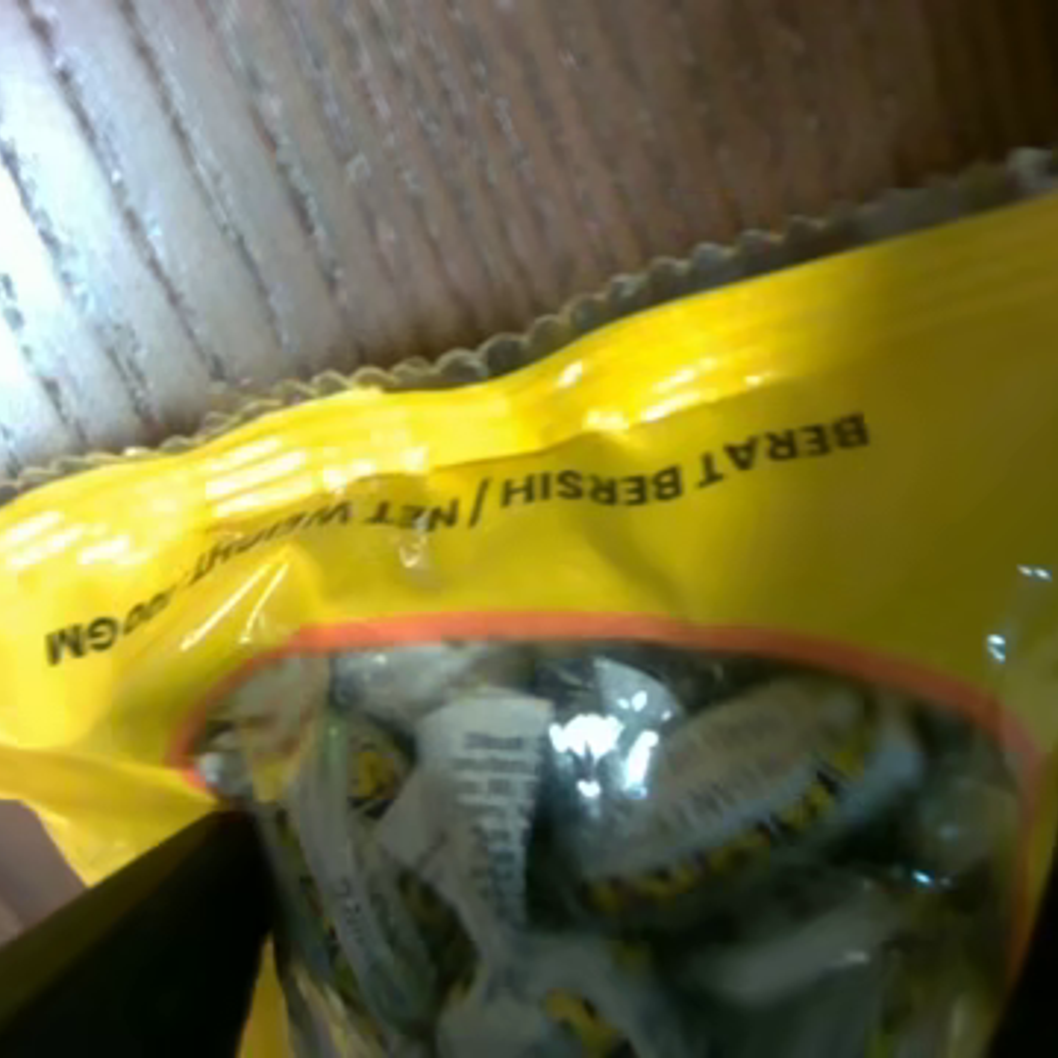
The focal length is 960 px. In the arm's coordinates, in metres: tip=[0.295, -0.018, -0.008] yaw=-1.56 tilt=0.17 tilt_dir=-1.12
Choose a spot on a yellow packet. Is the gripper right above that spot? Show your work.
Yellow packet: pixel (827, 474)
Spot straight below the gripper: (571, 819)
Offset right in the picture ≈ 0.015 m
Offset up in the picture ≈ 0.047 m
Picture right, in the arm's axes = (cos(yaw), sin(yaw)) = (cos(-1.56), sin(-1.56)) = (0.011, -1.000)
Picture up, in the arm's axes = (-sin(yaw), cos(yaw)) = (1.000, 0.011)
Move = offset right · picture right + offset up · picture up = 0.015 · (0.011, -1.000) + 0.047 · (1.000, 0.011) = (0.047, -0.014) m
Goal = tip + move = (0.295, -0.018) + (0.047, -0.014) = (0.342, -0.032) m
Length of the move = √(0.047² + (-0.014)²) = 0.049 m
Lined up (within 0.02 m)? 0.049 ≥ 0.02, so no
